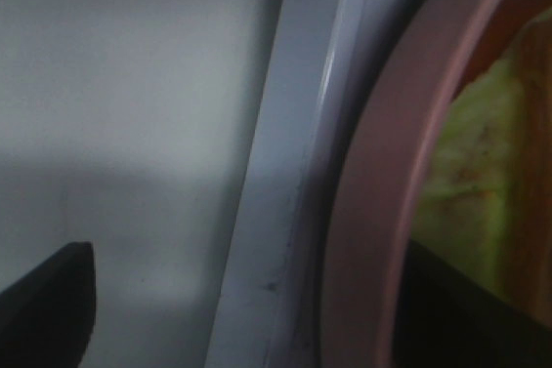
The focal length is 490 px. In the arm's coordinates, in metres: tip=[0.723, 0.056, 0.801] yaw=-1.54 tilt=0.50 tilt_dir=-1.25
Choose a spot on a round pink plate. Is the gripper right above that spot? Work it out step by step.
Round pink plate: at (371, 228)
Going straight down, the gripper lands at: (167, 213)
Error right in the image ≈ 0.010 m
Error up in the image ≈ 0.023 m (measured in the arm's xy plane; from this camera angle, the point appears below the landing spot)
Image right, in the arm's axes = (cos(yaw), sin(yaw)) = (cos(-1.54), sin(-1.54)) = (0.031, -1.000)
Image up, in the arm's axes = (-sin(yaw), cos(yaw)) = (1.000, 0.031)
Move = error right × image right + error up × image up = 0.010 × (0.031, -1.000) + 0.023 × (1.000, 0.031) = (0.023, -0.009) m
Goal = tip + move = (0.723, 0.056) + (0.023, -0.009) = (0.746, 0.047) m
Distance to move = √(0.023² + (-0.009)²) = 0.025 m
Lined up (within 0.02 m)? 0.025 ≥ 0.02, so no
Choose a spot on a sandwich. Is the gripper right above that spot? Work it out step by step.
Sandwich: at (493, 170)
Going straight down, the gripper lands at: (167, 213)
Error right in the image ≈ 0.051 m
Error up in the image ≈ 0.027 m
Image right, in the arm's axes = (cos(yaw), sin(yaw)) = (cos(-1.54), sin(-1.54)) = (0.031, -1.000)
Image up, in the arm's axes = (-sin(yaw), cos(yaw)) = (1.000, 0.031)
Move = error right × image right + error up × image up = 0.051 × (0.031, -1.000) + 0.027 × (1.000, 0.031) = (0.029, -0.050) m
Goal = tip + move = (0.723, 0.056) + (0.029, -0.050) = (0.752, 0.006) m
Distance to move = √(0.029² + (-0.050)²) = 0.058 m
Lined up (within 0.02 m)? 0.058 ≥ 0.02, so no
